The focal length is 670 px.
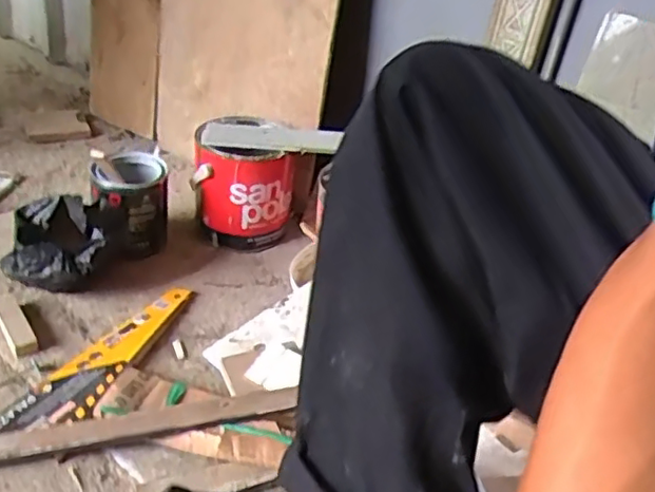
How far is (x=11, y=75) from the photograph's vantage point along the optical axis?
4.968 ft

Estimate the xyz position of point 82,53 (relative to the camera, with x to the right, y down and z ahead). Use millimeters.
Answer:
(-561, -442, 1504)

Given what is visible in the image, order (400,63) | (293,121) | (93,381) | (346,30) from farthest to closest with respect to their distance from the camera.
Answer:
(293,121), (346,30), (93,381), (400,63)

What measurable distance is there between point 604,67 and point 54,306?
75.5 cm

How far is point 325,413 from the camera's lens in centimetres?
50.5

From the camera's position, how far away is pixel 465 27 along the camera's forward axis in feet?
3.752

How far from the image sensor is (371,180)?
43.5 cm

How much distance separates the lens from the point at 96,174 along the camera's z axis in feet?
2.913

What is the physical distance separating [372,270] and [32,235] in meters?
0.565

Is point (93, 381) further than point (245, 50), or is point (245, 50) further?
point (245, 50)

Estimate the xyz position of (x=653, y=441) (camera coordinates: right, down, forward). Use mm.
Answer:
(142, 85, 297)

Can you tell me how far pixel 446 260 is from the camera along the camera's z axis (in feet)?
1.399

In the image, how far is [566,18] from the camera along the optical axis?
33.20 inches

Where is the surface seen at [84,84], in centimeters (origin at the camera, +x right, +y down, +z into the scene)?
(-59.4, -39.4, 160.6)

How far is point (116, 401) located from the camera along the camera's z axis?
0.714 meters

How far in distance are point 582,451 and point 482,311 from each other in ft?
0.444

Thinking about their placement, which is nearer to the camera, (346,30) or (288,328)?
(288,328)

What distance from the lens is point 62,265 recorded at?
814 mm

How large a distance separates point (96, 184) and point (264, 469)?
0.455 m

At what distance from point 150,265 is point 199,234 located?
11.2cm

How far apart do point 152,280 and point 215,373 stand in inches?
7.34

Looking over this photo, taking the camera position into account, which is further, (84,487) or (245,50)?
(245,50)

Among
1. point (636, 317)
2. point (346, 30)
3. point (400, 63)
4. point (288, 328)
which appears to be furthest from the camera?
point (346, 30)
